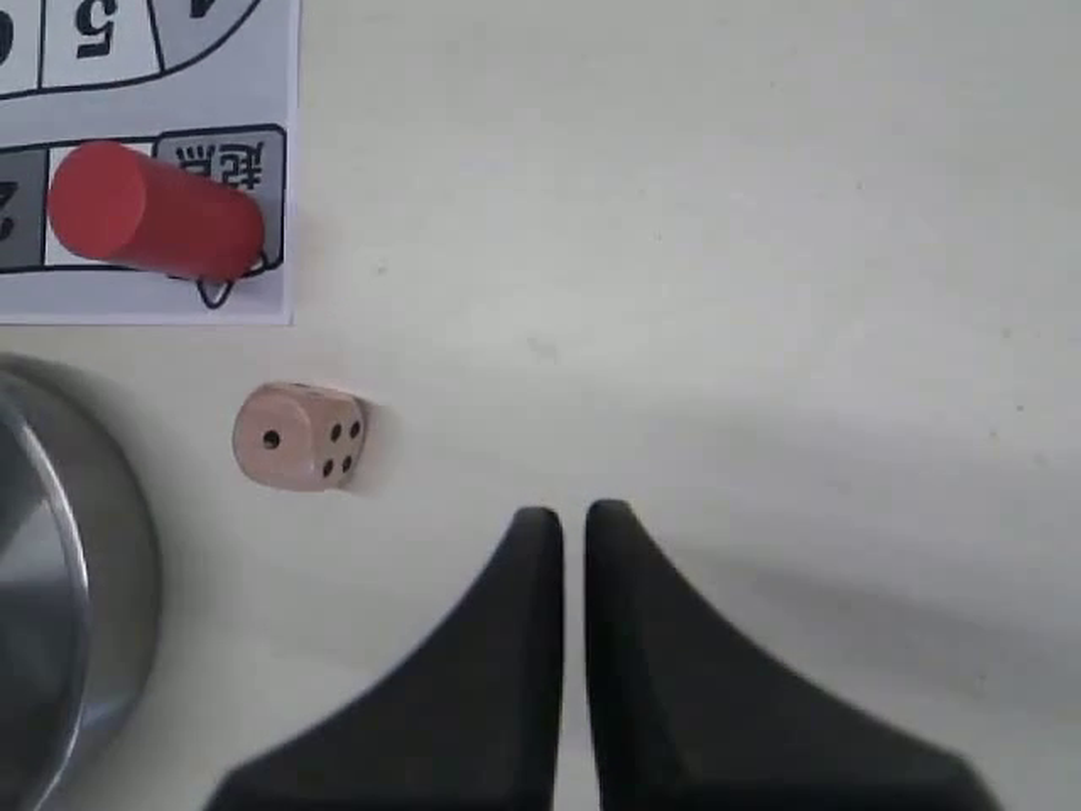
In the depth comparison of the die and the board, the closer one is the die.
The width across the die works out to 0.038 m.
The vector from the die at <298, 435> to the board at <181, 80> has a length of 0.143 m.
